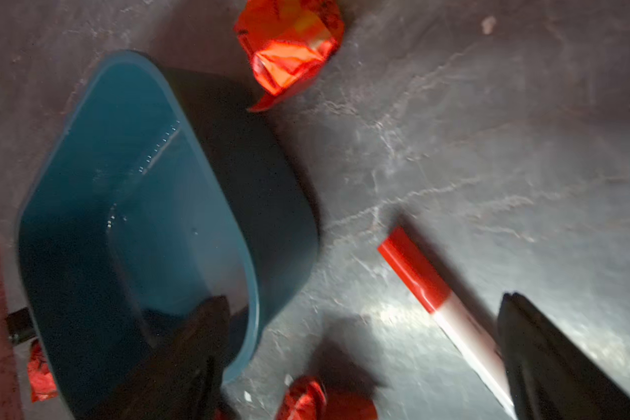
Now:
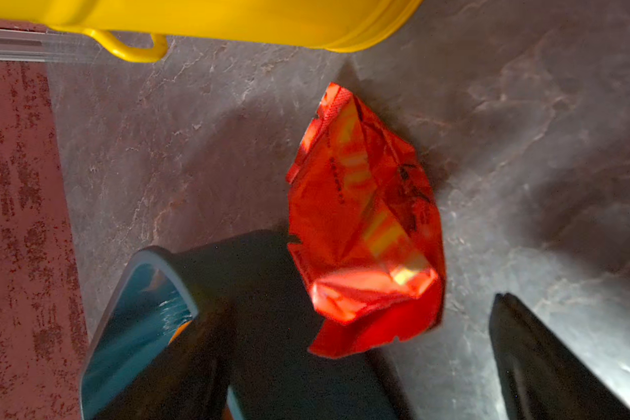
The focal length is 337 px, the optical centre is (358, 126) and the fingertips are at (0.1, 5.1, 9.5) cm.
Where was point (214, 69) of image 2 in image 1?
out of view
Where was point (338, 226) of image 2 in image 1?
[275, 25]
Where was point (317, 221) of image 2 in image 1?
[260, 25]
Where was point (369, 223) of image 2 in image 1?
[296, 18]
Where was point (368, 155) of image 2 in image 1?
out of view
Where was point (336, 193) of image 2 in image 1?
[274, 14]
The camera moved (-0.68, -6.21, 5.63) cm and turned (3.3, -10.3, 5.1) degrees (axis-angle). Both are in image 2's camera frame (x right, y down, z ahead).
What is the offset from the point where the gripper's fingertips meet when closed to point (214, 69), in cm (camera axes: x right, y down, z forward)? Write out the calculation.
Same point in image 1: out of view, so can't triangulate
Estimated depth: about 21.7 cm
Right of the camera: about -9.2 cm
Down from the camera: about -3.4 cm
Offset = (right, down, depth) - fingertips = (-9.2, -3.4, 21.7) - (0.1, 5.1, 9.5) = (-9.3, -8.5, 12.2) cm
Between the fingers? no
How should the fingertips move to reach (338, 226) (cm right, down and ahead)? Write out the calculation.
Same point in image 1: (275, 25)
Lens distortion: small, but non-square pixels can throw off triangulation
Estimated depth: about 10.9 cm
Right of the camera: about -0.6 cm
Down from the camera: about 3.0 cm
Offset = (right, down, depth) - fingertips = (-0.6, 3.0, 10.9) - (0.1, 5.1, 9.5) = (-0.7, -2.1, 1.4) cm
Between the fingers? no
